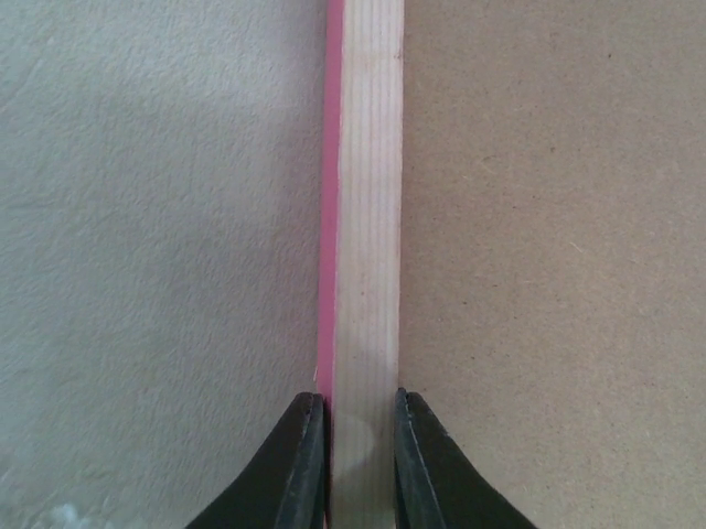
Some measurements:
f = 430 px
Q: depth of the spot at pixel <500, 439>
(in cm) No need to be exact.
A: 11
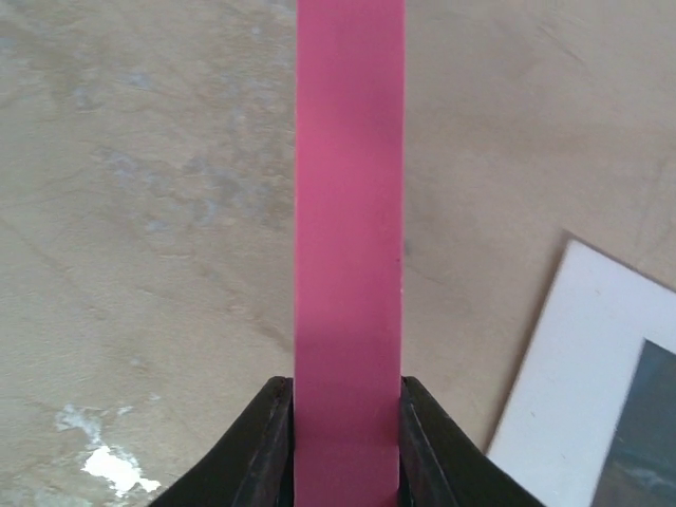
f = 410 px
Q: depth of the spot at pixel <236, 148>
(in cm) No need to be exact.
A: 18
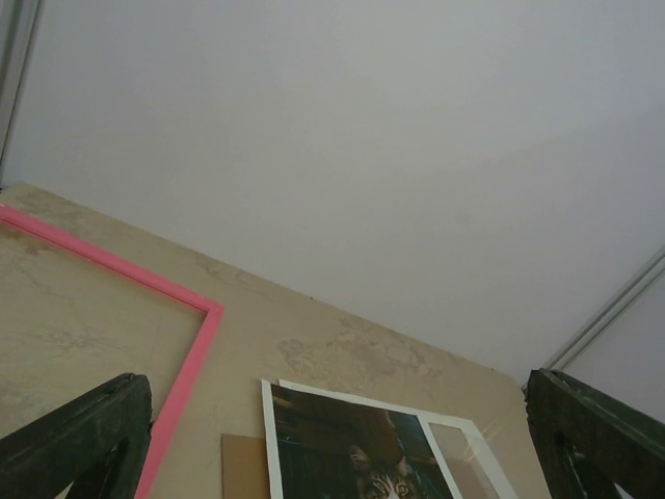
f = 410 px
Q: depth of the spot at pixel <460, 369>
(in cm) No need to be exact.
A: 89
